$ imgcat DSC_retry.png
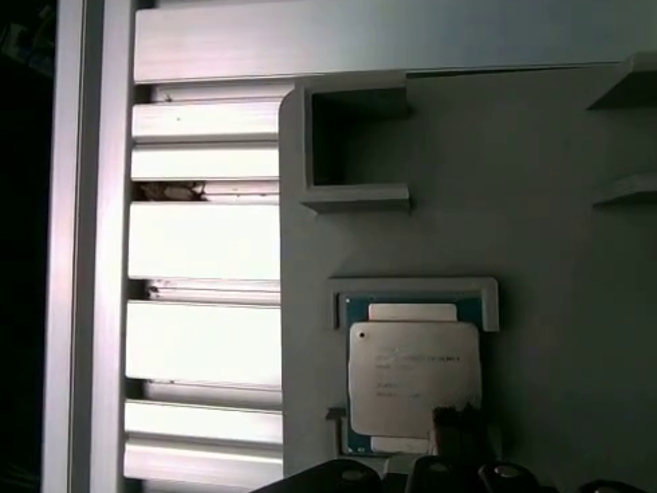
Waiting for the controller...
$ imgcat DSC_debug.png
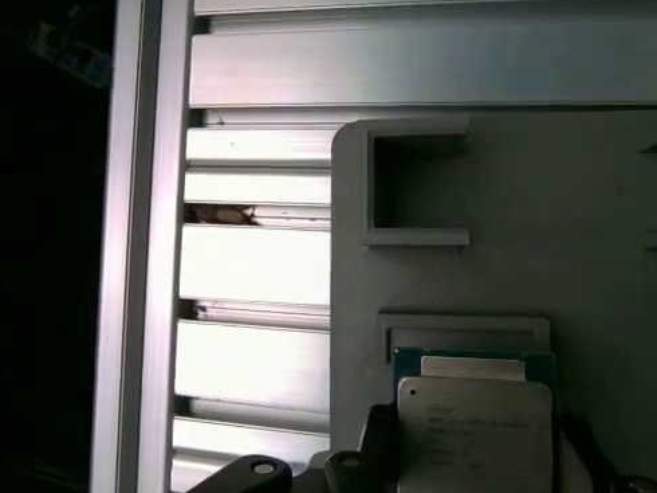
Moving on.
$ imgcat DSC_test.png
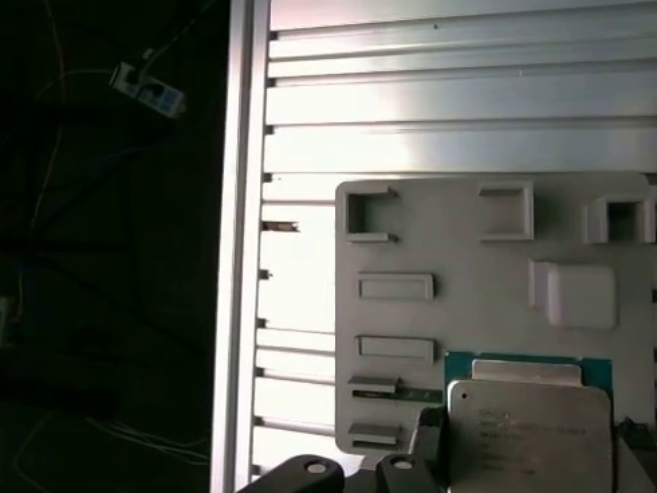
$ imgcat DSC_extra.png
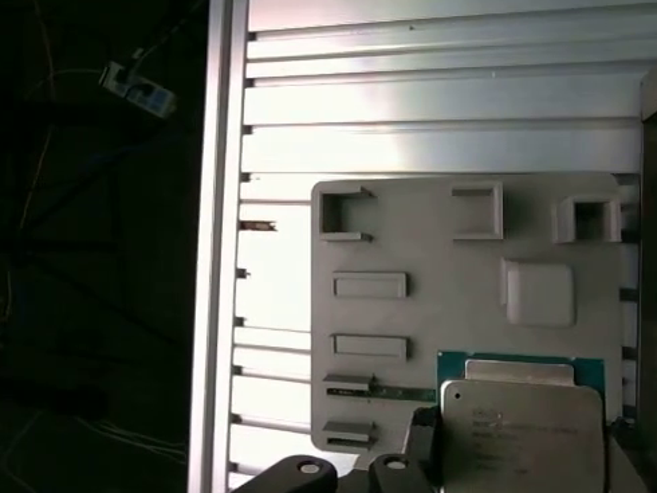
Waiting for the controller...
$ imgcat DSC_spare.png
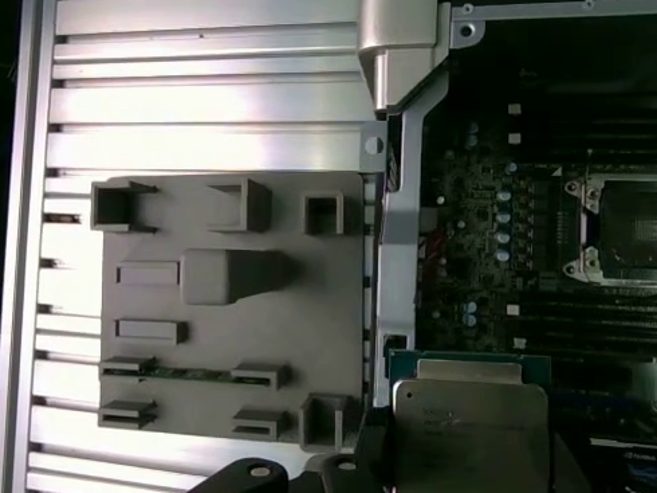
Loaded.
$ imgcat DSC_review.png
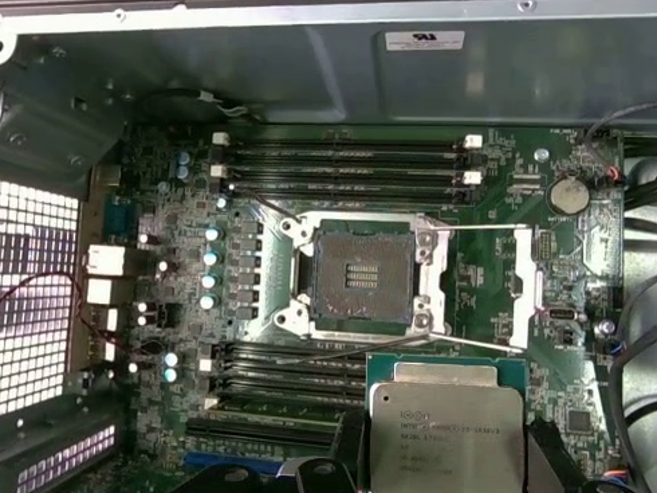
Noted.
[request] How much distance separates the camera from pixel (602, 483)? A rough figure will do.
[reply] Somewhere near 11 cm.
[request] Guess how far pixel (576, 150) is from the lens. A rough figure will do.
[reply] 29 cm or so.
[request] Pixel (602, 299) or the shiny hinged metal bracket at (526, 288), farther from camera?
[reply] Pixel (602, 299), I'd say.
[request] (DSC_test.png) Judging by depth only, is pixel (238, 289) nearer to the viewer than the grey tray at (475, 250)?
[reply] No.
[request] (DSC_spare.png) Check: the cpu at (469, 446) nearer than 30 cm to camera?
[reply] Yes.
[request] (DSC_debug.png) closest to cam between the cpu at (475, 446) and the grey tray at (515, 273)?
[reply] The cpu sits closer.
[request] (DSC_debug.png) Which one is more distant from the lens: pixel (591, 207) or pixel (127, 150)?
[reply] Pixel (127, 150) is further.
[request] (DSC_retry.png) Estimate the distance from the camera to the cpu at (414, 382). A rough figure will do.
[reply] I'd say 17 cm.
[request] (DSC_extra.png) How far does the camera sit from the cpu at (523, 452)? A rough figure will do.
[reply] I'd say 16 cm.
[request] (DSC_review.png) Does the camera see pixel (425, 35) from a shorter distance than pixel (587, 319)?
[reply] Yes.
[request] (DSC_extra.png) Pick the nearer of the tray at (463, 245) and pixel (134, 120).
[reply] The tray at (463, 245) is nearer the lens.
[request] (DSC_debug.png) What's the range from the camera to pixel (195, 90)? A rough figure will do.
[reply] About 20 cm.
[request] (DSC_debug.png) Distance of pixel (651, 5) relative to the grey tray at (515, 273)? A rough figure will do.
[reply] It comes to 10 cm.
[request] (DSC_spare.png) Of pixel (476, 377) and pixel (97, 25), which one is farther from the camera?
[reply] Looks like pixel (97, 25).
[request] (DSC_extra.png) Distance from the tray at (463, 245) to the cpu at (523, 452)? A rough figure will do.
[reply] About 20 cm, straight-line.
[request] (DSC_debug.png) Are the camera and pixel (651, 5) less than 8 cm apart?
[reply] No.
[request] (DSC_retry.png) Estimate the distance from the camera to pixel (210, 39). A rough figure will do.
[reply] 21 cm or so.
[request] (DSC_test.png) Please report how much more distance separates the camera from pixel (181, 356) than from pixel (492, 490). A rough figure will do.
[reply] Pixel (181, 356) is farther by 119 cm.
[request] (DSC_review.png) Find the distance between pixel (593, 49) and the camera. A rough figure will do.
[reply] Depth: 19 cm.
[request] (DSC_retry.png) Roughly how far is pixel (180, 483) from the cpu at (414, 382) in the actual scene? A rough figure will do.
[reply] Just about 10 cm.
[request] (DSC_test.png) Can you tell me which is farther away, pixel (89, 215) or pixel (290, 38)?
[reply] It's pixel (89, 215).
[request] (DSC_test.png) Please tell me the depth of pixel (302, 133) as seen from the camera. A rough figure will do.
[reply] It's about 40 cm away.
